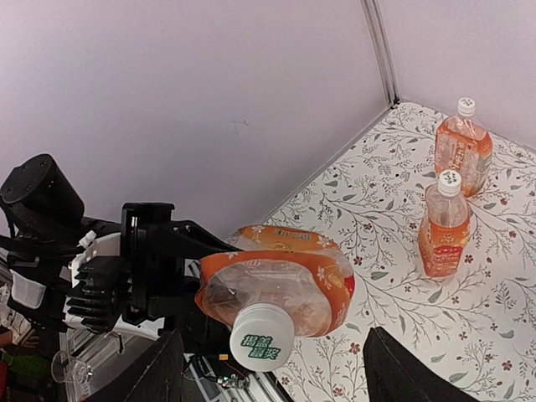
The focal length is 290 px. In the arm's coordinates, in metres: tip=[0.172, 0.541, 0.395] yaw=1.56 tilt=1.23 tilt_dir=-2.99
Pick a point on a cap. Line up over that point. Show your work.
Cap: pixel (261, 342)
Where the gripper would land: (378, 388)
Error right in the image ≈ -0.014 m
Error up in the image ≈ 0.007 m
Image right, in the arm's axes = (cos(yaw), sin(yaw)) = (cos(1.56), sin(1.56)) = (0.011, 1.000)
Image up, in the arm's axes = (-sin(yaw), cos(yaw)) = (-1.000, 0.011)
Move = error right · image right + error up · image up = -0.014 · (0.011, 1.000) + 0.007 · (-1.000, 0.011) = (-0.007, -0.014) m
Goal = tip + move = (0.172, 0.541) + (-0.007, -0.014) = (0.165, 0.527) m
Distance to move = √((-0.007)² + (-0.014)²) = 0.016 m
Lined up before the move (within 0.02 m)? 0.016 < 0.02, so yes
